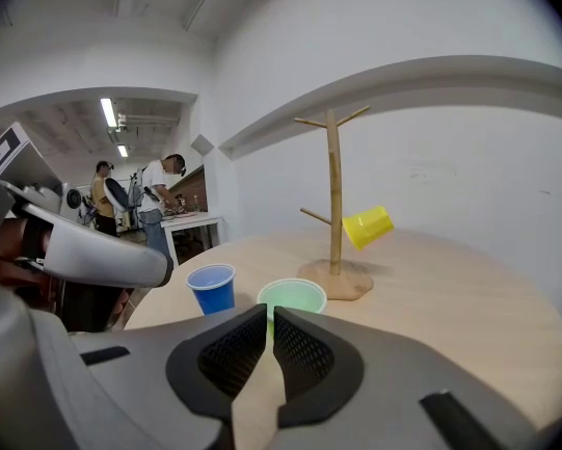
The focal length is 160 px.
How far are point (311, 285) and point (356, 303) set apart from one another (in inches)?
4.78

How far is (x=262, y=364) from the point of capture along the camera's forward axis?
0.145m

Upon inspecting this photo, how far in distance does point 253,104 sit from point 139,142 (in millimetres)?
4948

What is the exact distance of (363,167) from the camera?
75.7cm

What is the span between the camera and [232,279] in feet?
0.676

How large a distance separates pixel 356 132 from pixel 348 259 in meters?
0.706

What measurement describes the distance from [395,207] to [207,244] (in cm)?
218.6

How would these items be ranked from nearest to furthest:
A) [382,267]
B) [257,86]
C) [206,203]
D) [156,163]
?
1. [382,267]
2. [257,86]
3. [156,163]
4. [206,203]

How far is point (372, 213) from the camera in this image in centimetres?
25.9

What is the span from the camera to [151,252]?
7.9 cm

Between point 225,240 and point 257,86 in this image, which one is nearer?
point 257,86

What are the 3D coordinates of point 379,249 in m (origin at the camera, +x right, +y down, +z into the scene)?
(0.314, 0.079, 0.454)

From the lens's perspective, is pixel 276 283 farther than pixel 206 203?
No

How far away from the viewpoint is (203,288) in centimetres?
17.6

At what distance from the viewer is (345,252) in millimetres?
463

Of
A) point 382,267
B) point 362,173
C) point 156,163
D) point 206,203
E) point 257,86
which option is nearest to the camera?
point 382,267

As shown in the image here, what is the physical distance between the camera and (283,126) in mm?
1054

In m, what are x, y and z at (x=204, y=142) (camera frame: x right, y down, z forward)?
(-0.830, -0.903, 1.482)

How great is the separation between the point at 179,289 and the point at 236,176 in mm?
1502

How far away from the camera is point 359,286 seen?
27.0 cm

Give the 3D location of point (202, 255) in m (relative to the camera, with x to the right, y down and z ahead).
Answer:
(-0.274, 0.106, 0.501)

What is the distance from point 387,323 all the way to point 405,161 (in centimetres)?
74.7

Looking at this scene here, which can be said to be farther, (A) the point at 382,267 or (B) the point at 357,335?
(A) the point at 382,267
